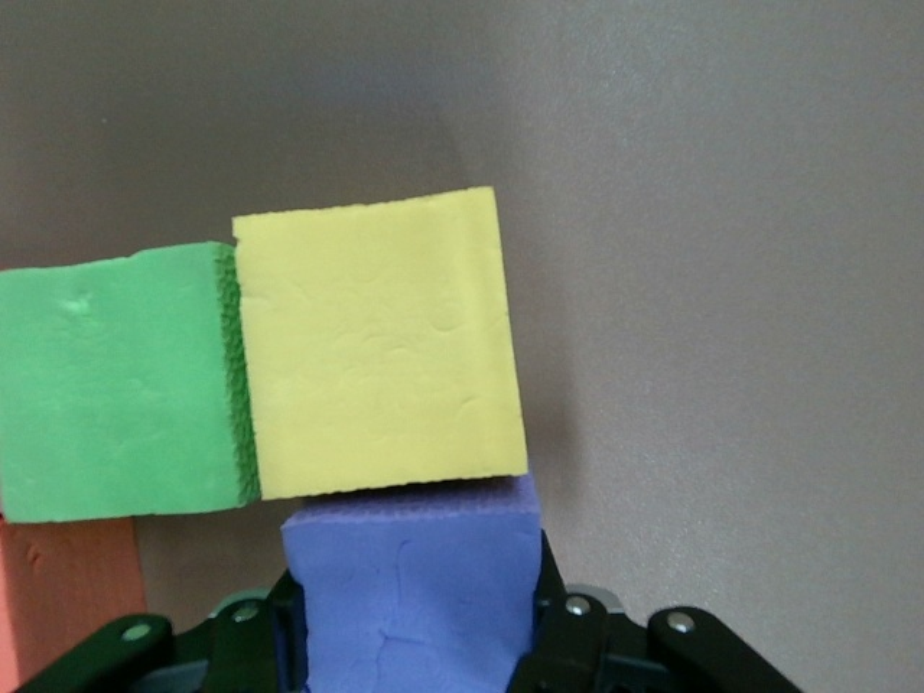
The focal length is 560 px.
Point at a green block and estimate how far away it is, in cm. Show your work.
Position in the image: (126, 404)
Endpoints: (106, 260), (132, 514)
Span in the image = √((132 - 106)² + (514 - 260)²) = 255 px
Physical span ≈ 5.9 cm
Depth = focal length · physical span / span in the image = 560 · 5.9 / 255 = 13.0 cm
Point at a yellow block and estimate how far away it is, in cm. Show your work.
Position in the image: (377, 321)
Endpoints: (361, 205), (395, 484)
Span in the image = √((395 - 361)² + (484 - 205)²) = 281 px
Physical span ≈ 6.2 cm
Depth = focal length · physical span / span in the image = 560 · 6.2 / 281 = 12.4 cm
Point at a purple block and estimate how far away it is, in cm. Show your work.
Position in the image: (419, 576)
Endpoints: (306, 601), (536, 582)
Span in the image = √((536 - 306)² + (601 - 582)²) = 231 px
Physical span ≈ 5.1 cm
Depth = focal length · physical span / span in the image = 560 · 5.1 / 231 = 12.4 cm
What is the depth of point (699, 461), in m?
0.178
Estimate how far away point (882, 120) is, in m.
0.173
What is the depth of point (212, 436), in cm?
12.6
